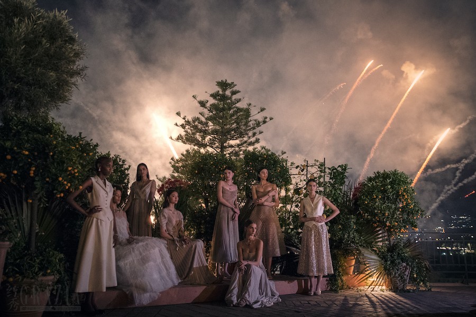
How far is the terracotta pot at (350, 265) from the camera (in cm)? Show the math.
Edges: (349, 256), (349, 275)
Actual size ≈ 33.4 cm
Size in the image = 275 - 256 = 19 px
Focal length ≈ 420 px
Distance = focal length × actual size / size in the image = 420 × 33.4 / 19 = 738.3 cm
